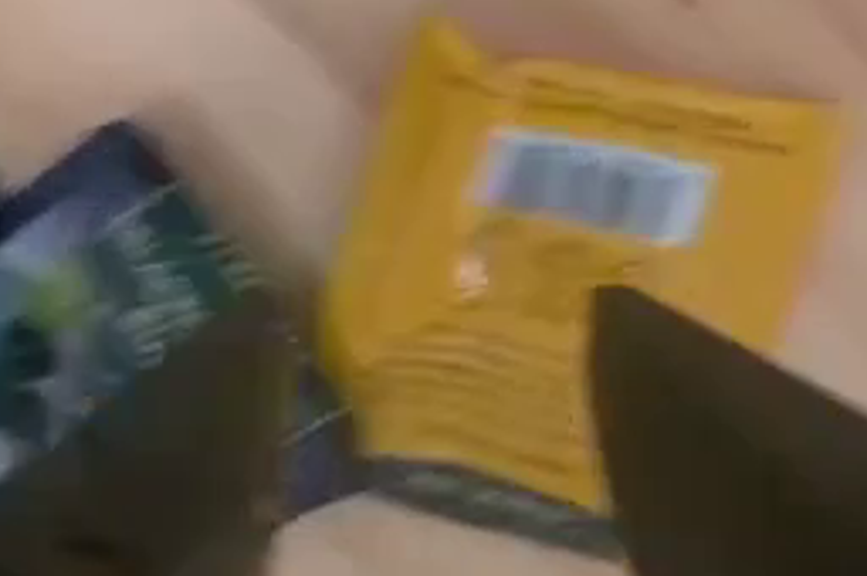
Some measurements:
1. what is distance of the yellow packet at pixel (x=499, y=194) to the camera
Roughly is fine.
approximately 154 mm
